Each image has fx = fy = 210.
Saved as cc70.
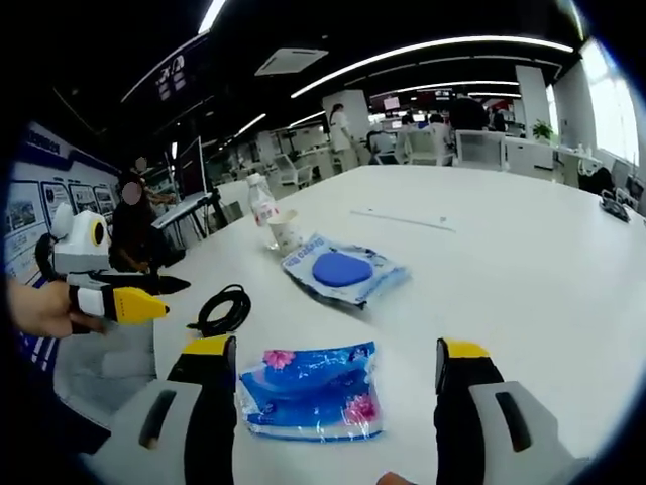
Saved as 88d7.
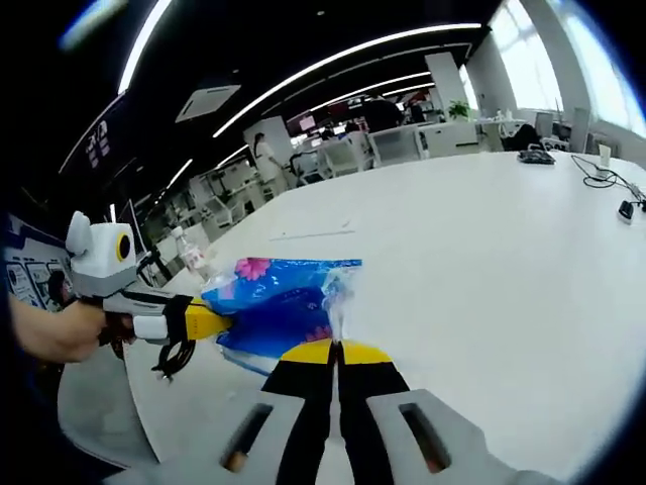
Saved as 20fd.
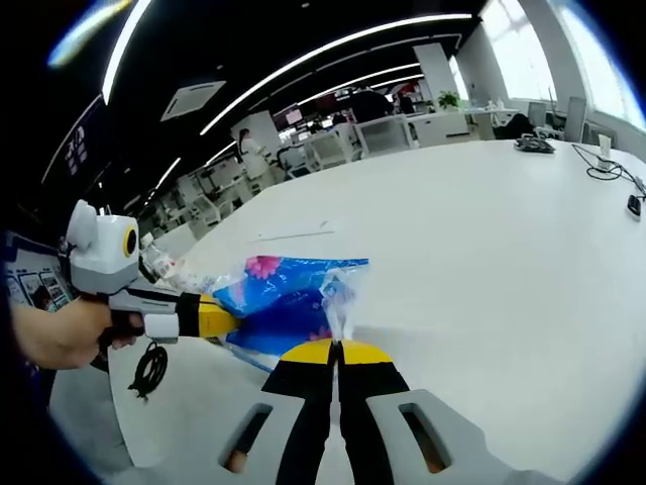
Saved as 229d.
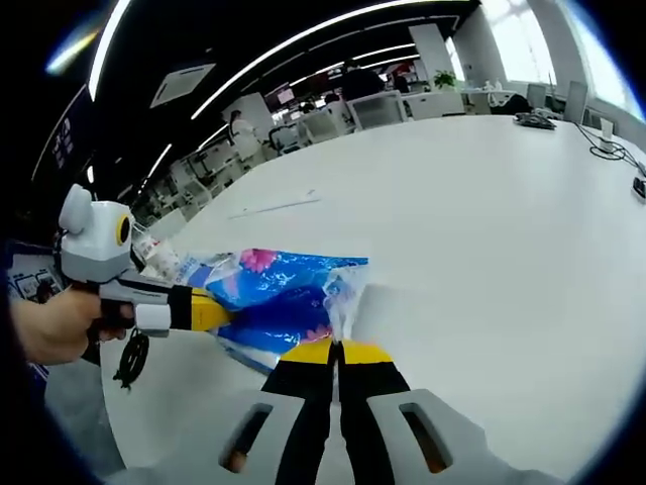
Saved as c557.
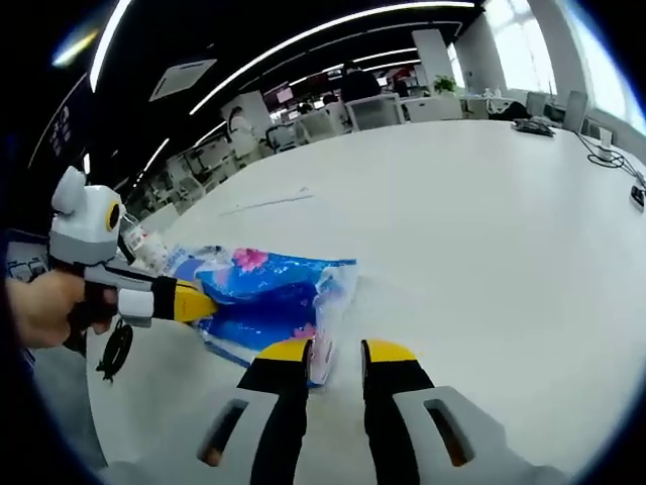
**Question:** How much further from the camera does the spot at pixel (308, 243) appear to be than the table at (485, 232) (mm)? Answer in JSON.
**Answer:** {"answer_mm": 81}

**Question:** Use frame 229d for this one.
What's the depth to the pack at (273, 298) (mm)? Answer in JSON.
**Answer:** {"answer_mm": 157}

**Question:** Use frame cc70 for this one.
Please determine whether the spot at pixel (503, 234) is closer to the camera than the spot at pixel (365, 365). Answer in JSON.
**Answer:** {"answer": false}

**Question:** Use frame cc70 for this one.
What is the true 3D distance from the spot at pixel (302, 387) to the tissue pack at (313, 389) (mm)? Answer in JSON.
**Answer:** {"answer_mm": 11}

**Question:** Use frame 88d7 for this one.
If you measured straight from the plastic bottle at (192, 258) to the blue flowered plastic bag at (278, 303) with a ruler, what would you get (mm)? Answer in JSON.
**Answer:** {"answer_mm": 416}

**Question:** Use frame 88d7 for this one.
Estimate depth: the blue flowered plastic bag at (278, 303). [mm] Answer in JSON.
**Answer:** {"answer_mm": 152}

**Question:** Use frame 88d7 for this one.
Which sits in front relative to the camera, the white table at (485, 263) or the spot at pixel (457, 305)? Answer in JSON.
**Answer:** {"answer": "spot at pixel (457, 305)"}

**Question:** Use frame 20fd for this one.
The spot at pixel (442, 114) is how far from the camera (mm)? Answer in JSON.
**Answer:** {"answer_mm": 2207}

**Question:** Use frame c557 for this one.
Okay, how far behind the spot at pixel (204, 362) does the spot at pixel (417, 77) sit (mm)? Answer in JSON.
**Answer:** {"answer_mm": 3686}

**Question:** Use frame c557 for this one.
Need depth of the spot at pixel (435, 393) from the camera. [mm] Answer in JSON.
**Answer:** {"answer_mm": 56}

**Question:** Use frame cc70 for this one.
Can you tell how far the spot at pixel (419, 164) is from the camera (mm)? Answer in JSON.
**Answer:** {"answer_mm": 2446}

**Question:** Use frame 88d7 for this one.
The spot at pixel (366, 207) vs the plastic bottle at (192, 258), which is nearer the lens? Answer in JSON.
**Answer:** {"answer": "plastic bottle at (192, 258)"}

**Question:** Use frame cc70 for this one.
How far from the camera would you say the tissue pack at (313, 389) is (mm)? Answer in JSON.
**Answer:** {"answer_mm": 166}

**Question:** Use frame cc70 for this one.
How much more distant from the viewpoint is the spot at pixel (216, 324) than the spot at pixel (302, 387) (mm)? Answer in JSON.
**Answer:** {"answer_mm": 107}

